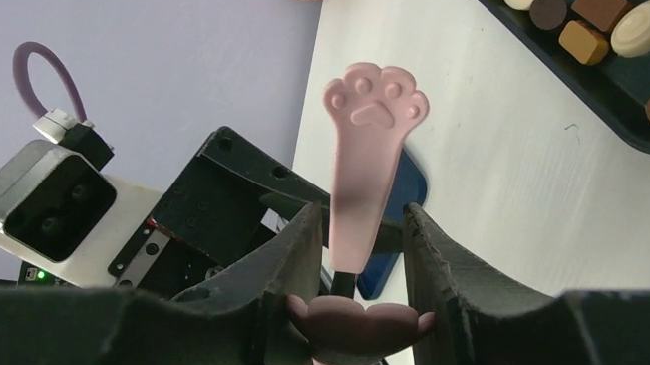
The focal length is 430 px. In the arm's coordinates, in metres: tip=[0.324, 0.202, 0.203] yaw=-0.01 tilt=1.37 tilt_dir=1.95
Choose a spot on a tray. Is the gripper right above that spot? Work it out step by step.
Tray: at (624, 83)
Going straight down, the gripper lands at: (376, 212)
Error right in the picture ≈ -0.011 m (as if seen from straight overhead; perspective puts the point's pixel right of the landing spot)
Error up in the picture ≈ 0.094 m
Picture right, in the arm's axes = (cos(yaw), sin(yaw)) = (cos(-0.01), sin(-0.01)) = (1.000, -0.010)
Picture up, in the arm's axes = (-sin(yaw), cos(yaw)) = (0.010, 1.000)
Move = error right × picture right + error up × picture up = -0.011 × (1.000, -0.010) + 0.094 × (0.010, 1.000) = (-0.010, 0.094) m
New position = tip + move = (0.324, 0.202) + (-0.010, 0.094) = (0.314, 0.296) m
Length of the move = √((-0.010)² + 0.094²) = 0.095 m
Lined up (within 0.02 m)? 0.095 ≥ 0.02, so no
